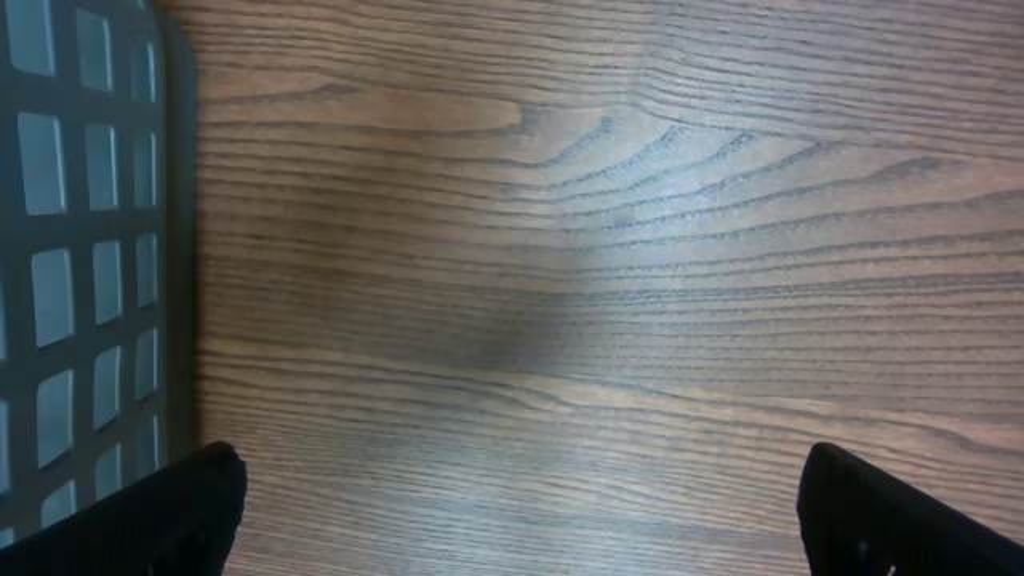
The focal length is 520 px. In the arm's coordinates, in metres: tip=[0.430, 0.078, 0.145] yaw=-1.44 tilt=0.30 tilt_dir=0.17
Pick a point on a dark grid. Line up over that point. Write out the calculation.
Dark grid: at (40, 95)
Where the gripper would land: (516, 309)
Gap right in the picture ≈ -0.123 m
Gap up in the picture ≈ 0.076 m
Picture right, in the arm's axes = (cos(yaw), sin(yaw)) = (cos(-1.44), sin(-1.44)) = (0.130, -0.991)
Picture up, in the arm's axes = (-sin(yaw), cos(yaw)) = (0.991, 0.130)
Move = gap right × picture right + gap up × picture up = -0.123 × (0.130, -0.991) + 0.076 × (0.991, 0.130) = (0.059, 0.132) m
Goal = tip + move = (0.430, 0.078) + (0.059, 0.132) = (0.489, 0.210) m
Length of the move = √(0.059² + 0.132²) = 0.145 m
Lined up to begin with (within 0.02 m)? 0.145 ≥ 0.02, so no
